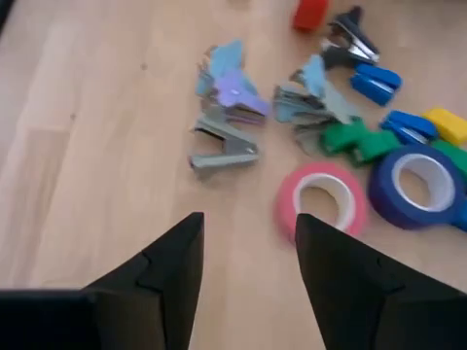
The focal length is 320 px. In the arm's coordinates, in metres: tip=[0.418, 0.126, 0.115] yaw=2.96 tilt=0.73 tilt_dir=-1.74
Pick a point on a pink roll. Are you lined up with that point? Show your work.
Pink roll: pixel (323, 202)
Where the gripper would land if lowered vertically: (240, 264)
Offset right in the picture ≈ 0.064 m
Offset up in the picture ≈ 0.046 m
Picture right, in the arm's axes = (cos(yaw), sin(yaw)) = (cos(2.96), sin(2.96)) = (-0.984, 0.181)
Picture up, in the arm's axes = (-sin(yaw), cos(yaw)) = (-0.181, -0.984)
Move = offset right × picture right + offset up × picture up = 0.064 × (-0.984, 0.181) + 0.046 × (-0.181, -0.984) = (-0.071, -0.034) m
Target = tip + move = (0.418, 0.126) + (-0.071, -0.034) = (0.347, 0.092) m
Length of the move = √((-0.071)² + (-0.034)²) = 0.079 m
Lined up (within 0.02 m)? 0.079 ≥ 0.02, so no
